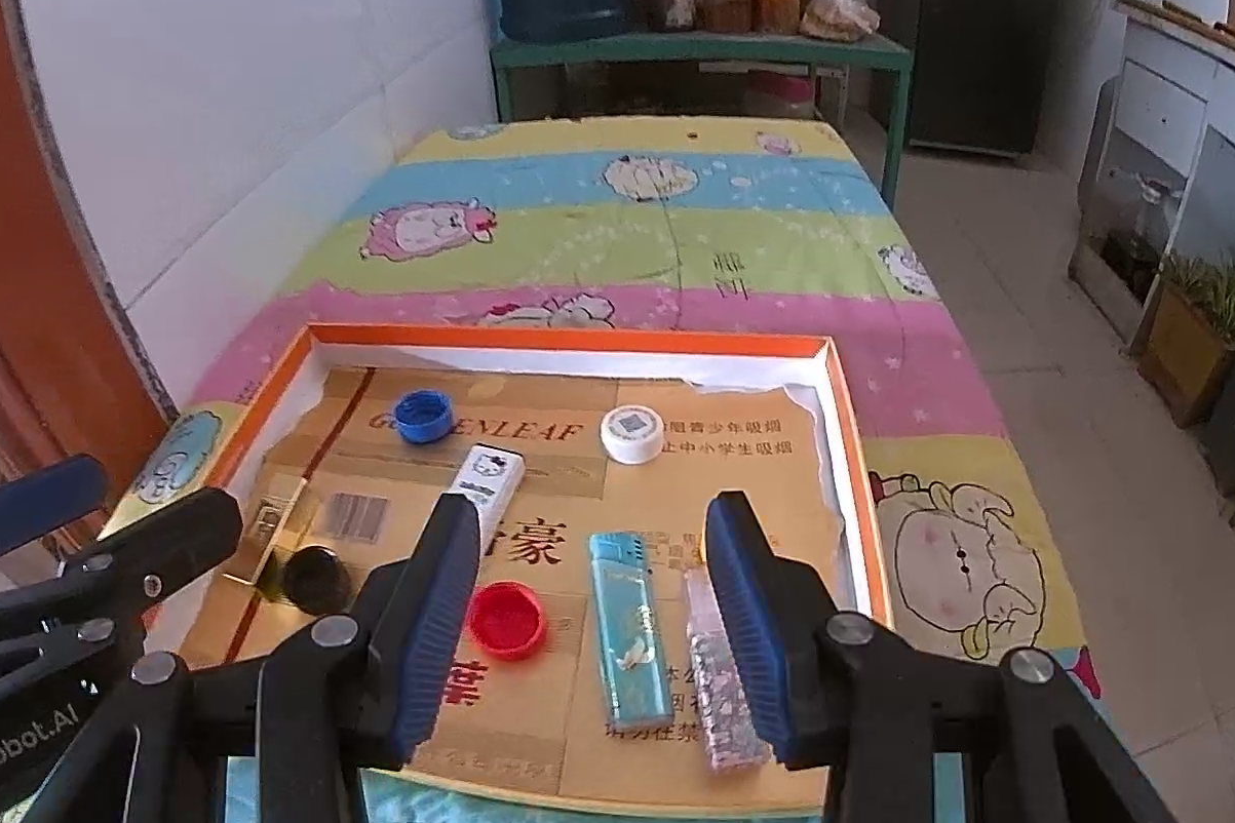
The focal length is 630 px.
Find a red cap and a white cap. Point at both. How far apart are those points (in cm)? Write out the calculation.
Red cap: at (503, 613), depth ≈ 23.3 cm
White cap: at (634, 432), depth ≈ 29.4 cm
Offset in the image plane ≈ 8.5 cm
Depth offset = 29.4 − 23.3 = 6.1 cm
Total distance = √(offset in the image plane² + depth offset²) = √(8.5² + 6.1²) = 10.5 cm
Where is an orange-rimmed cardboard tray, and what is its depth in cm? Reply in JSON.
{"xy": [315, 464], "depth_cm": 29.9}
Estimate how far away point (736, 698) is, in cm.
18.5
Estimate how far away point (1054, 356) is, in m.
1.10
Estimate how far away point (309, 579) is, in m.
0.24
